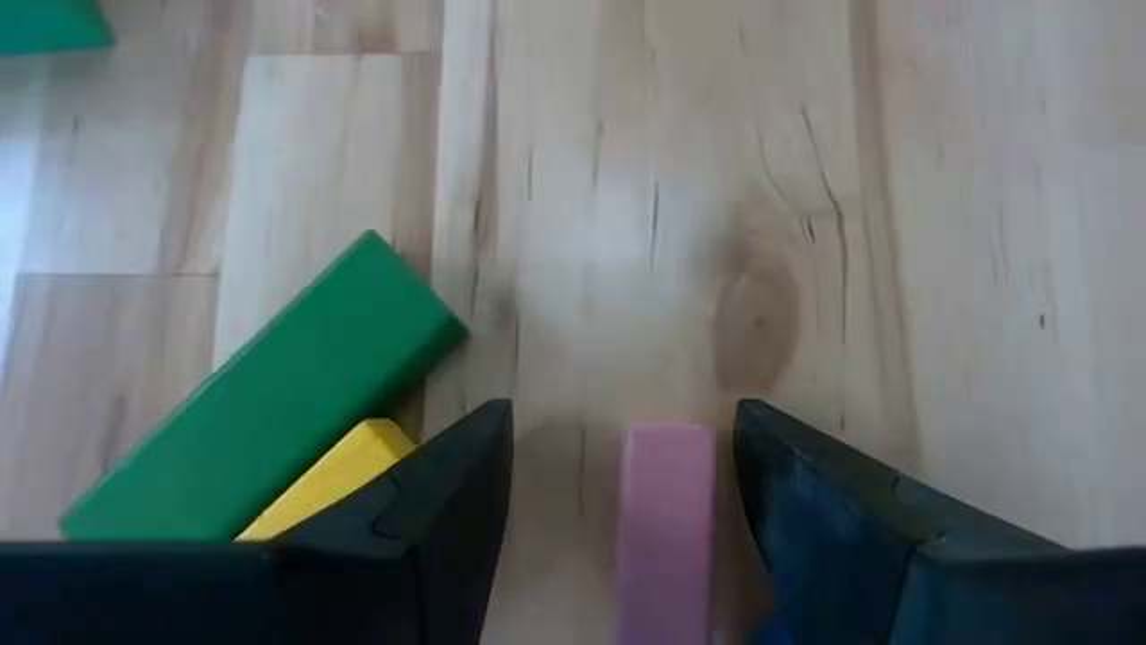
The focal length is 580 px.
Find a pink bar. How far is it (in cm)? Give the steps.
Pixel: (668, 518)
Edge pixels: (618, 532), (713, 534)
Apparent size = sqrt((713 - 618)^2 + (534 - 532)^2) = 95 px
Physical size ≈ 1.7 cm
Depth = focal length * physical size / apparent size = 580 * 1.7 / 95 = 10.4 cm
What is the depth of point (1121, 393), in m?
0.112
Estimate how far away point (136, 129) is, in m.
0.124
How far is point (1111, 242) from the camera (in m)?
0.116
